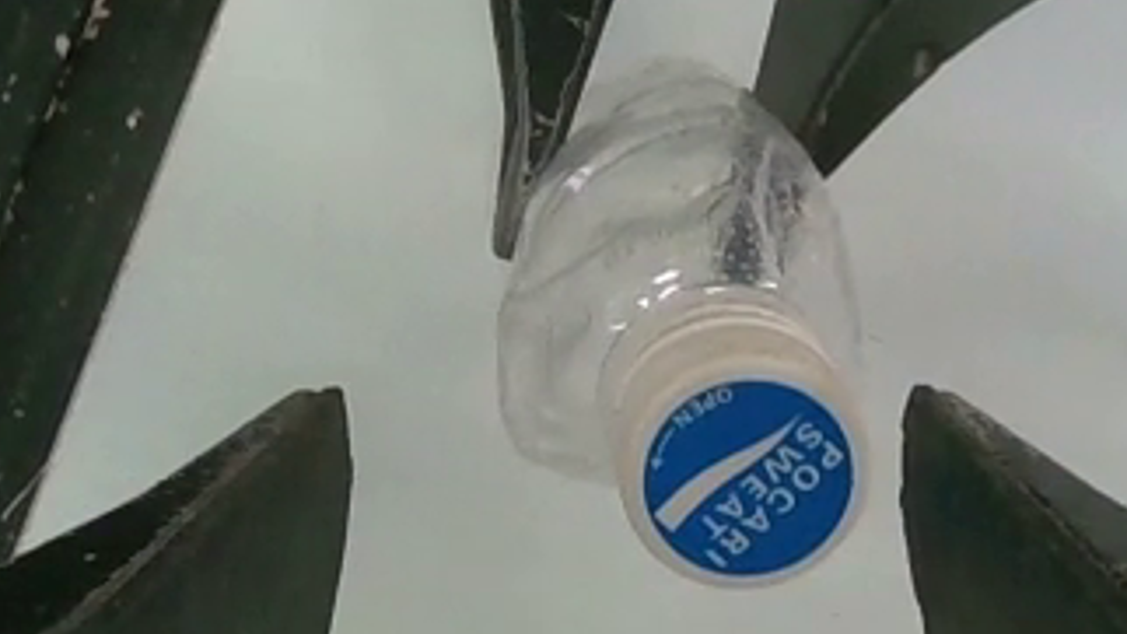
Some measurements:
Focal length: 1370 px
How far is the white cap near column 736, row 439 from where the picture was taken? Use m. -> Around 0.155 meters.
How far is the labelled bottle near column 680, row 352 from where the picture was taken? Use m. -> Around 0.161 meters.
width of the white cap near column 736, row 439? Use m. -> Around 0.028 meters.
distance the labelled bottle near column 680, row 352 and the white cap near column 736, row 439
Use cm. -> Around 1.3 centimeters.
